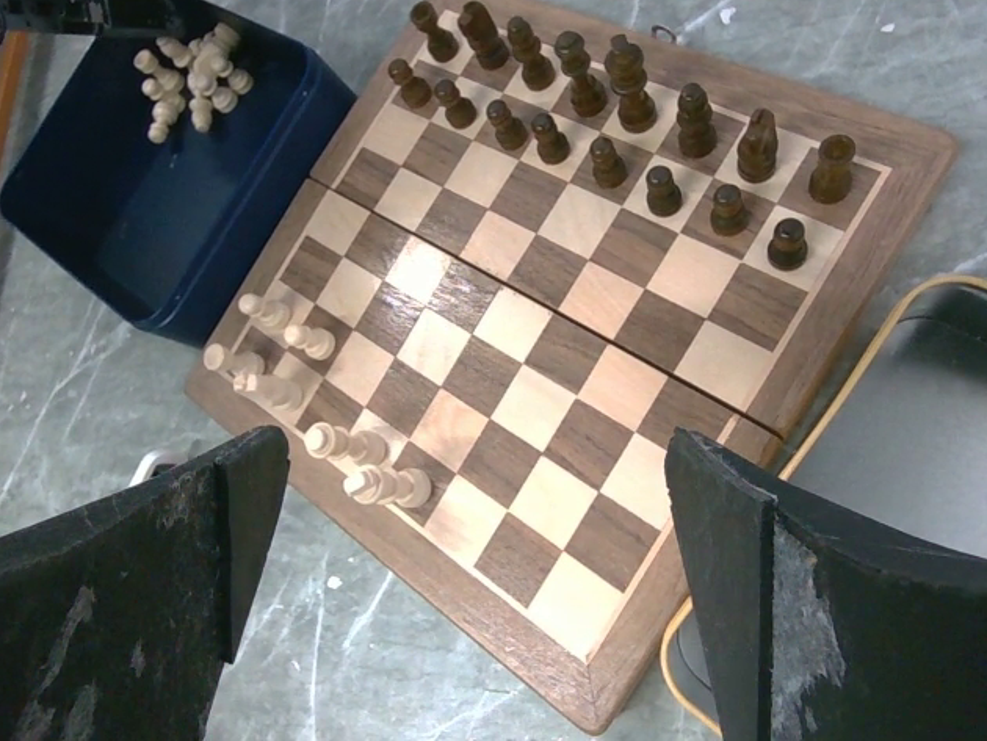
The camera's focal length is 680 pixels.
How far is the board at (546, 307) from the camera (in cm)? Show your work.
Physical size: about 28.5 cm
Edge pixels: (389, 566), (701, 54)
Apparent size = sqrt((701 - 389)^2 + (566 - 54)^2) = 600 px
Distance from the camera = focal length * physical size / apparent size = 680 * 28.5 / 600 = 32.3 cm
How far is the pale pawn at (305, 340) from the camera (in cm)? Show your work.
Physical size: about 2.6 cm
Edge pixels: (284, 337), (334, 346)
Apparent size = sqrt((334 - 284)^2 + (346 - 337)^2) = 51 px
Distance from the camera = focal length * physical size / apparent size = 680 * 2.6 / 51 = 34.7 cm
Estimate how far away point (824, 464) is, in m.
0.282
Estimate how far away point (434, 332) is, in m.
0.338
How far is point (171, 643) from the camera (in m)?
0.098
